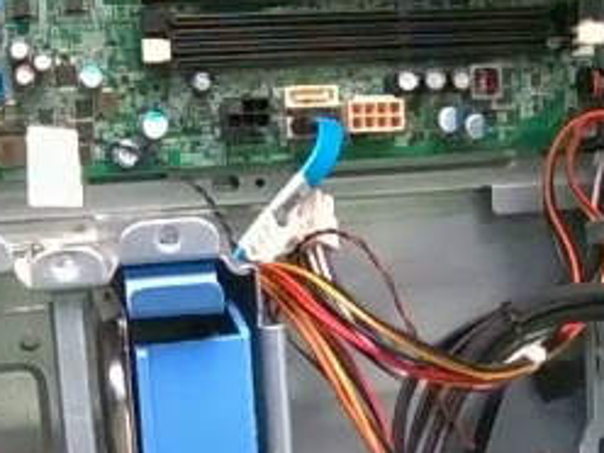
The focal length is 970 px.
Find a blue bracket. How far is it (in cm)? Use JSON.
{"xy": [196, 388], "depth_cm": 17.4}
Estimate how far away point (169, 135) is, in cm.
30.7
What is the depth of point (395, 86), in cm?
31.4
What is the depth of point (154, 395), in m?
0.173
